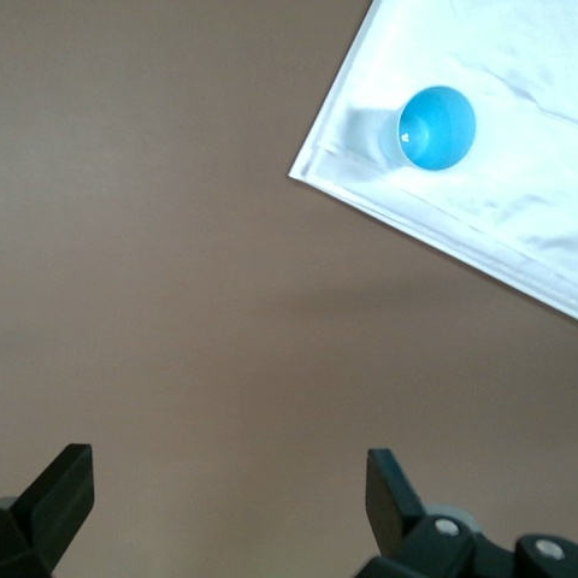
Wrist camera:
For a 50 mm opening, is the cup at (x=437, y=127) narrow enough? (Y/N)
N
